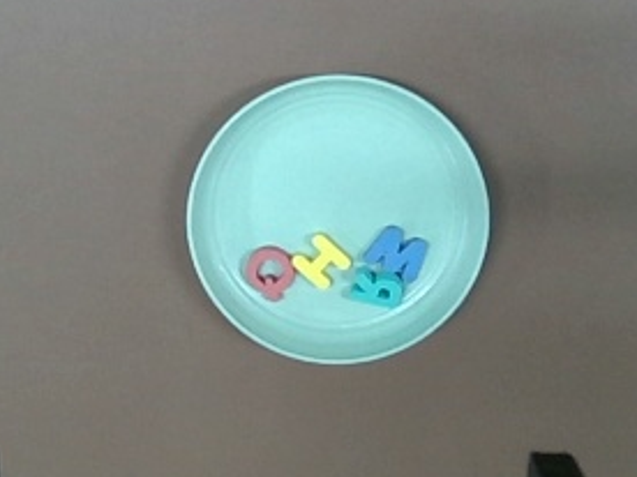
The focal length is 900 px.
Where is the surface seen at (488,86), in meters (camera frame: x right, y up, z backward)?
(0.113, 0.102, -0.591)

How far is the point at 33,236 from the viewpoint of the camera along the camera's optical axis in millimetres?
619

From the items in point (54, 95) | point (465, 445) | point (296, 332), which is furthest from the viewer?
point (465, 445)

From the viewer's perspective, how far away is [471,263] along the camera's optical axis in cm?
60.2

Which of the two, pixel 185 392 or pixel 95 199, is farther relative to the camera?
pixel 185 392

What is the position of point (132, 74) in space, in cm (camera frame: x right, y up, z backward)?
(-12.3, 10.9, -58.5)

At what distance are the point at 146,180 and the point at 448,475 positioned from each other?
1.026 ft

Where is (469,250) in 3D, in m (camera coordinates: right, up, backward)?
(0.102, -0.007, -0.604)

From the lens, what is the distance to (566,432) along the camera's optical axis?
0.673m

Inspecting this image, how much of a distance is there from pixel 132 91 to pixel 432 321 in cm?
25.4

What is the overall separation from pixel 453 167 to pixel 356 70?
92 millimetres

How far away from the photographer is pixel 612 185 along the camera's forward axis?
614 millimetres

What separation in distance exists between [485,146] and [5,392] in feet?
1.261

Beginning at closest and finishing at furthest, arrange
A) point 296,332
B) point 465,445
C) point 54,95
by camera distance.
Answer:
point 54,95 < point 296,332 < point 465,445

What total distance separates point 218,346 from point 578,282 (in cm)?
25.9

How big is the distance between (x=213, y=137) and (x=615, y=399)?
0.349m

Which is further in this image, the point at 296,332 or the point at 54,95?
the point at 296,332

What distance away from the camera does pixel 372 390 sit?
66.0 cm

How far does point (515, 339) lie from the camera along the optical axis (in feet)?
2.130

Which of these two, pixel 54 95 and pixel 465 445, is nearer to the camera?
pixel 54 95

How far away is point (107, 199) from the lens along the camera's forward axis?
611mm

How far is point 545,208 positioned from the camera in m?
0.619

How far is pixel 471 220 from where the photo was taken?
0.598 meters
